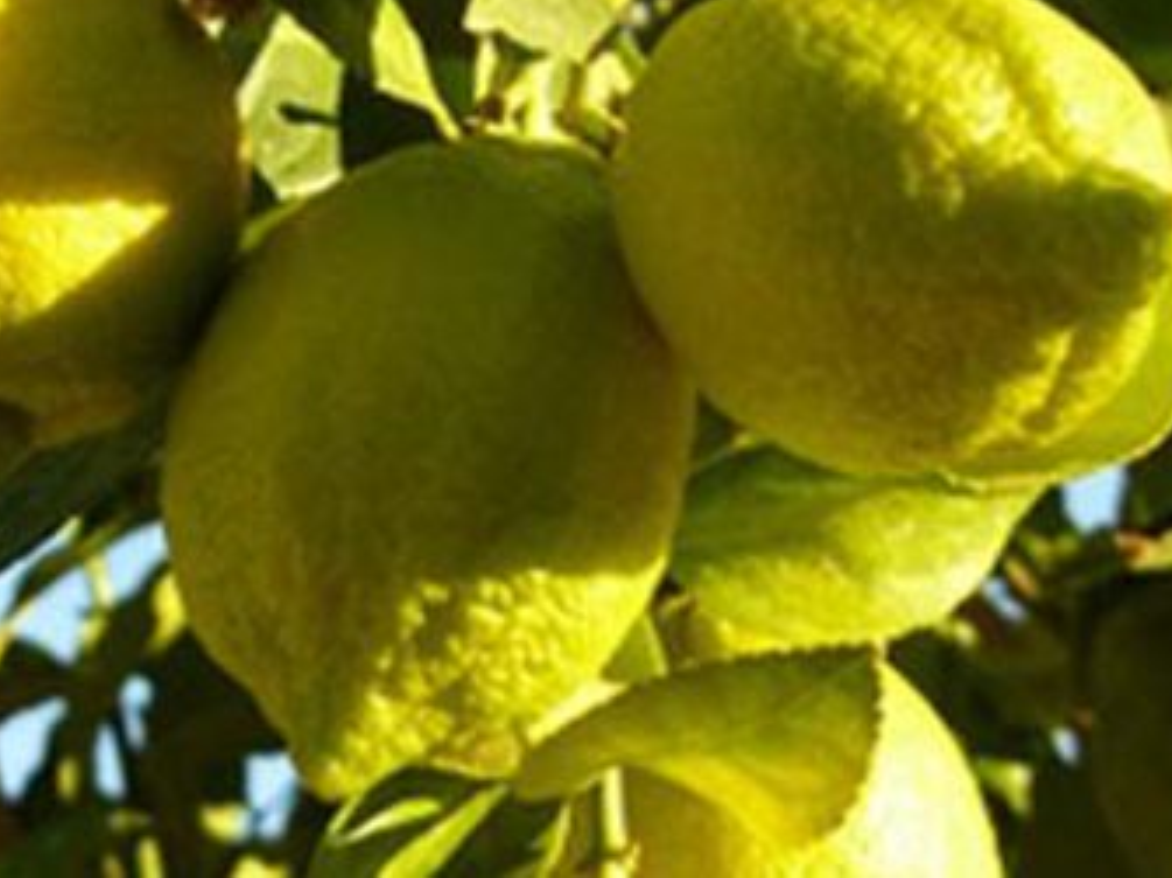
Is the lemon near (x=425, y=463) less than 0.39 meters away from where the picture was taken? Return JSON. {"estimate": false}
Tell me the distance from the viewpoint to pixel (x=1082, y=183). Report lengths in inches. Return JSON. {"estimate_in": 28.7}
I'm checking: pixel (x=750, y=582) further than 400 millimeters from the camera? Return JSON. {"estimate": true}
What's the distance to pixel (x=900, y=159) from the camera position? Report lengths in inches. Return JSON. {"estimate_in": 28.9}
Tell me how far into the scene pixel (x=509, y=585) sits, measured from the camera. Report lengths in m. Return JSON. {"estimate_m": 0.748}
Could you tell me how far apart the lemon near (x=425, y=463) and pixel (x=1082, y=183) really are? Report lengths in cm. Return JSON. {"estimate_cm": 9.0}
